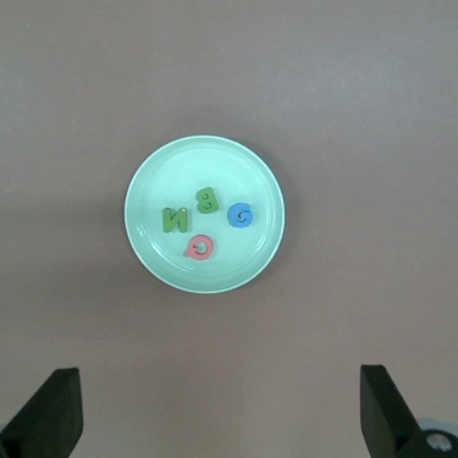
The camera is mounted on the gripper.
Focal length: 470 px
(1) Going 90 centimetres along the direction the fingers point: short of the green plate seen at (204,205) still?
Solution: No
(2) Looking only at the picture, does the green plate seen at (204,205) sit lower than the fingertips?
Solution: No.
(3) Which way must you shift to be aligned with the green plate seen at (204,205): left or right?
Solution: Left for the green plate seen at (204,205).
